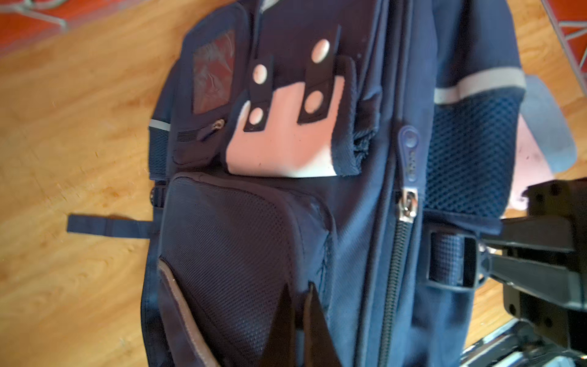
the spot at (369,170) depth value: 10 centimetres
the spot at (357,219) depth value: 10 centimetres
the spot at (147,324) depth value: 29 centimetres
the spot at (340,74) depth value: 11 centimetres
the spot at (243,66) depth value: 21 centimetres
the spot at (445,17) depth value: 13 centimetres
